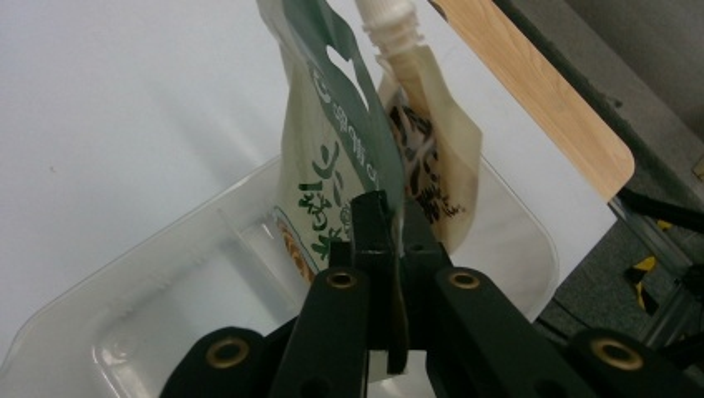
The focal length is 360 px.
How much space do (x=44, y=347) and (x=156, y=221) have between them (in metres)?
0.09

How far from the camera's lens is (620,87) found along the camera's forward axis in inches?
47.81

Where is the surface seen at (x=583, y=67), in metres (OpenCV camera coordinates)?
(0.789, -0.450, 1.208)

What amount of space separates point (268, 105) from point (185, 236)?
112 millimetres

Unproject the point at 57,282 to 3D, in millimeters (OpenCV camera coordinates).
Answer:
(-172, 49, 210)

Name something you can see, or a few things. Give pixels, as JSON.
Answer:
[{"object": "pouch", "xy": [332, 166]}]

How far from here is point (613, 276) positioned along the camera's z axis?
3.312ft

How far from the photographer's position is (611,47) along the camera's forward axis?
1.26 m

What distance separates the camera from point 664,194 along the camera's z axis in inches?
43.86

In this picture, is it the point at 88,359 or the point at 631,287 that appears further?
the point at 631,287

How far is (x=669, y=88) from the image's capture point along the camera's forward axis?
4.130 ft

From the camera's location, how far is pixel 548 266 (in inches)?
10.86

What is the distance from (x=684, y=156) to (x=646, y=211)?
34.8 cm

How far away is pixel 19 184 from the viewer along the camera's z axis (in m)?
0.22

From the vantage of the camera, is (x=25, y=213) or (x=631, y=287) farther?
(x=631, y=287)

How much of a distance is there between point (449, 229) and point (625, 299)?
46.44 inches

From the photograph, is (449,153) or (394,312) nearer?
(394,312)

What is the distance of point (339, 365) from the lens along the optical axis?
51 mm
